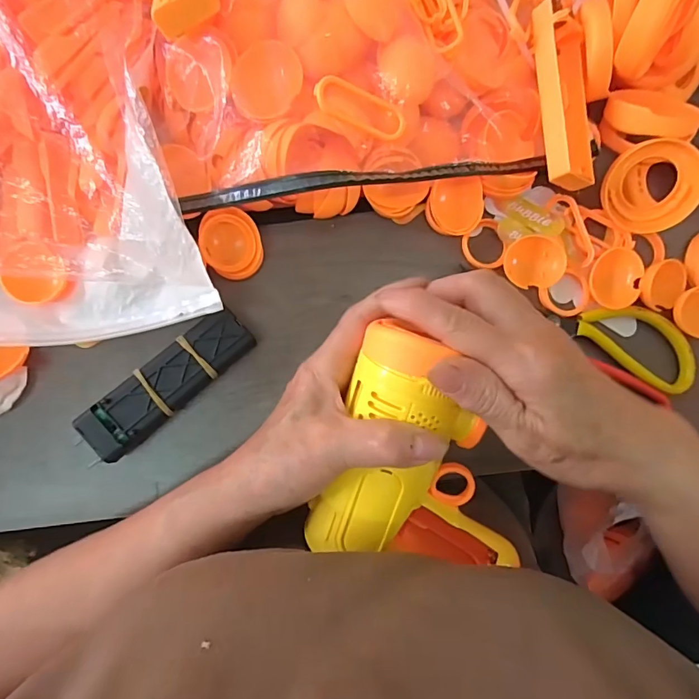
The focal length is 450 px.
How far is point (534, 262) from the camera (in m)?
0.300
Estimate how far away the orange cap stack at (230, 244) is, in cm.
28.4
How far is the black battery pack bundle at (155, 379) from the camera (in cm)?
27.1
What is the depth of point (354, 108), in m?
0.245
